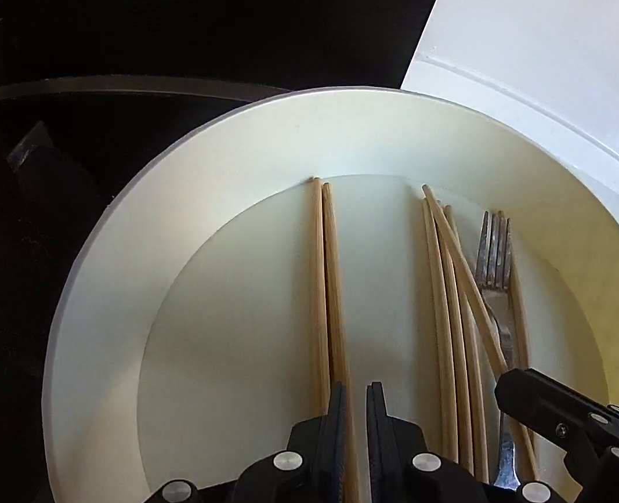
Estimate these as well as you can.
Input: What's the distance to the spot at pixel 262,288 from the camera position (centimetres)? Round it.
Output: 16 centimetres
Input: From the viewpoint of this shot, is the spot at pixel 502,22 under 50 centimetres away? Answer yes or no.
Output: Yes
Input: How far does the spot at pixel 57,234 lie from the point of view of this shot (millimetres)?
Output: 132 millimetres
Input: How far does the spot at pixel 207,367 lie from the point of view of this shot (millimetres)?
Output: 138 millimetres
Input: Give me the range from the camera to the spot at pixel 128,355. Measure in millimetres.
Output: 126 millimetres
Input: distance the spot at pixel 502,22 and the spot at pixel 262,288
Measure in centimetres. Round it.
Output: 30 centimetres
